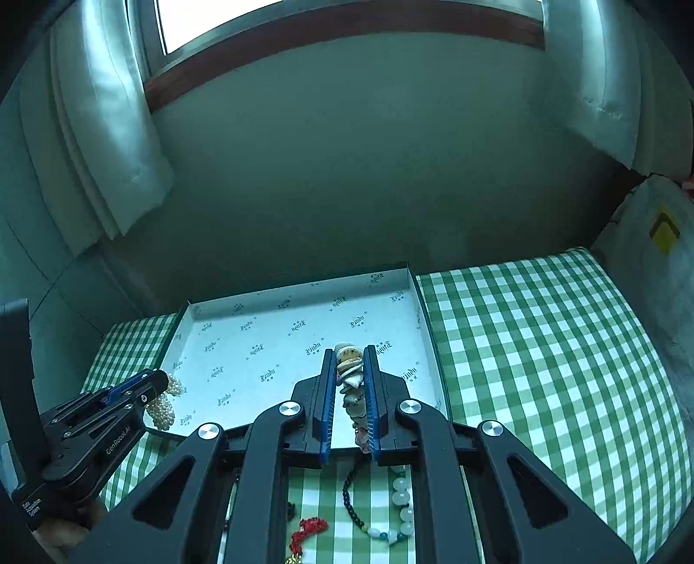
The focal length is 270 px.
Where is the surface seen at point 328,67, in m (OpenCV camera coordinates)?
(-0.040, -0.372, 0.326)

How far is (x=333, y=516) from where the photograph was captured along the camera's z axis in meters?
0.160

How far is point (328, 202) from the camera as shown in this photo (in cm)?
51.7

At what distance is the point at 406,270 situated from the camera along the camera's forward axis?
1.057ft

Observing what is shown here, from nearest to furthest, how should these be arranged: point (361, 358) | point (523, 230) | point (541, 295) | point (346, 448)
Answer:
point (361, 358) < point (346, 448) < point (541, 295) < point (523, 230)

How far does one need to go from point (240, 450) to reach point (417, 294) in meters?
0.249

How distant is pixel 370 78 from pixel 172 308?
33.22 inches

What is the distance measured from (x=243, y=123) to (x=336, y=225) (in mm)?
291

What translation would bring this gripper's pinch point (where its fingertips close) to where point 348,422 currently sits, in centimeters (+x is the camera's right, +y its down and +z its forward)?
(-0.5, 8.5, 9.2)

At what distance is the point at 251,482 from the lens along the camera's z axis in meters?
0.044

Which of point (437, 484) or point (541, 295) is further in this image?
point (541, 295)

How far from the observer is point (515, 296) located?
28.8cm

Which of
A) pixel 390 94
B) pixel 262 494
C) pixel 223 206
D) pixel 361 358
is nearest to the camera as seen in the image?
pixel 262 494

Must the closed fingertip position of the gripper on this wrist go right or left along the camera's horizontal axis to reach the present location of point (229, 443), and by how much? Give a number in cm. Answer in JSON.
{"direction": "left", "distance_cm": 3.7}

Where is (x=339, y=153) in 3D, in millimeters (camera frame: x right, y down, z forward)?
(-24, -252, 444)

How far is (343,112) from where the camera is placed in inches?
15.28

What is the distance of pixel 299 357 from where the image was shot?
28.6 centimetres

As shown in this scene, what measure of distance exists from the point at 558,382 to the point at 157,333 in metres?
0.567

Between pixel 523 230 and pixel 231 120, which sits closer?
pixel 231 120

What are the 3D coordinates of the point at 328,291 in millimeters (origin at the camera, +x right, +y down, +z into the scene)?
(-31, 2, 339)

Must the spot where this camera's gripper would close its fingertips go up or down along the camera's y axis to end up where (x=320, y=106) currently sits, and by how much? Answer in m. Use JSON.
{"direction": "up", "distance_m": 0.355}

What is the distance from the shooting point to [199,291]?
68.3 centimetres

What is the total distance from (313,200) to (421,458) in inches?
20.39

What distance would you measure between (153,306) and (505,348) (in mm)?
957

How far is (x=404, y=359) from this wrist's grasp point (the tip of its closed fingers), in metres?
0.144

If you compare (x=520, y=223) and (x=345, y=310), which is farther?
(x=520, y=223)

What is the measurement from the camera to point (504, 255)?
0.606 metres
